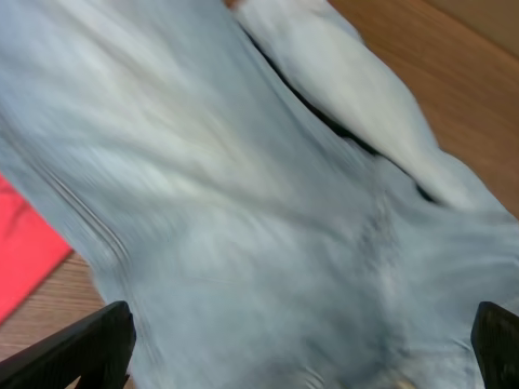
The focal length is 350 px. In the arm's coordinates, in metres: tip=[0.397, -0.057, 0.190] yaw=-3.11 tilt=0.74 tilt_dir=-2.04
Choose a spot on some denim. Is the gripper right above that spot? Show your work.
Denim: at (302, 279)
Going straight down, the gripper lands at: (203, 280)
Offset right in the picture ~ 0.080 m
Offset up in the picture ~ 0.000 m
Picture right, in the arm's axes = (cos(yaw), sin(yaw)) = (cos(-3.11), sin(-3.11)) = (-1.000, -0.032)
Picture up, in the arm's axes = (-sin(yaw), cos(yaw)) = (0.032, -1.000)
Move = offset right * picture right + offset up * picture up = 0.080 * (-1.000, -0.032) + 0.000 * (0.032, -1.000) = (-0.080, -0.003) m
Target = tip + move = (0.397, -0.057) + (-0.080, -0.003) = (0.317, -0.060) m
Length of the move = sqrt((-0.080)**2 + (-0.003)**2) = 0.080 m
Lined up (within 0.02 m)? 0.080 >= 0.02, so no
